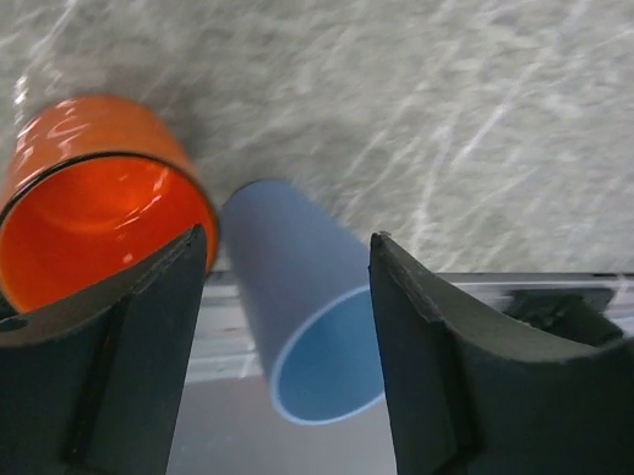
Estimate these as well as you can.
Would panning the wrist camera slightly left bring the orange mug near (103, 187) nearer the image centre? yes
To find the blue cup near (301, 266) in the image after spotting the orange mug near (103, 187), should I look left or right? right
